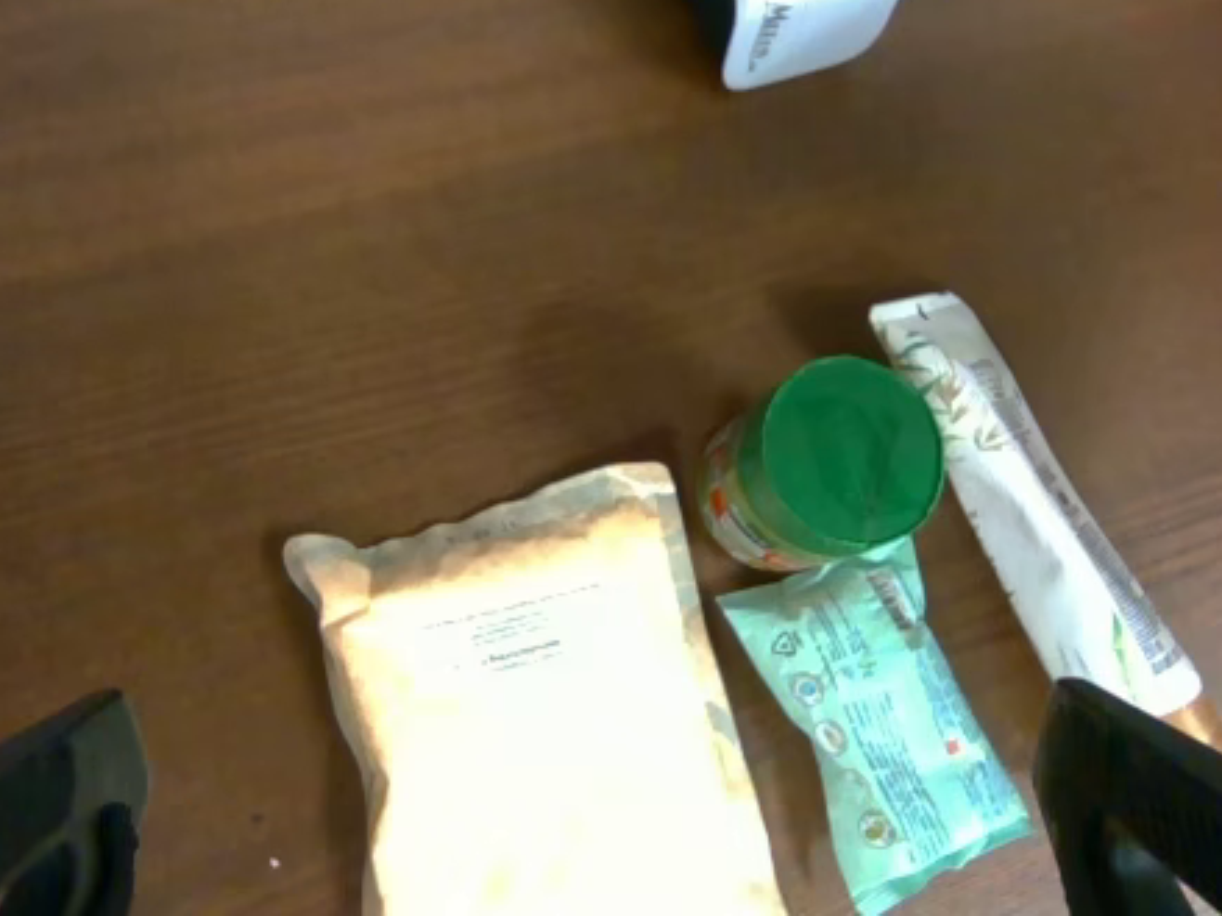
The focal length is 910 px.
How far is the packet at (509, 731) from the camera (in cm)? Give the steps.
Physical size ≈ 13.3 cm
Opposite edges: (359, 765), (721, 685)
Apparent size = √((721 − 359)² + (765 − 685)²) = 371 px
Depth = focal length × physical size ÷ apparent size = 910 × 13.3 ÷ 371 = 32.6 cm
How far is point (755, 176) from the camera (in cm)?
42.2
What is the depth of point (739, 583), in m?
0.370
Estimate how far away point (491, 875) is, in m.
0.309
